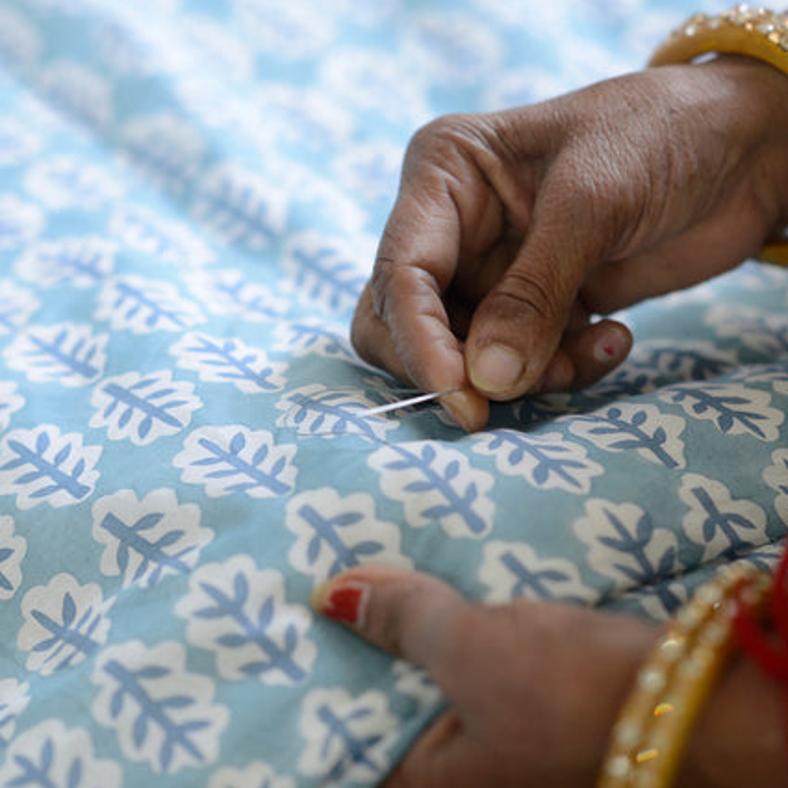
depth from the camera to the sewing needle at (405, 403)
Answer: 0.271 metres
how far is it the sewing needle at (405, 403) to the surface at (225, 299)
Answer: 0.071 metres
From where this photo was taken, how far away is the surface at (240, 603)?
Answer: 0.235 metres
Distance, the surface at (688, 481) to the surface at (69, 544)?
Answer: 0.116 metres
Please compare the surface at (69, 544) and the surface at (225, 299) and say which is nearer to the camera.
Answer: The surface at (69, 544)
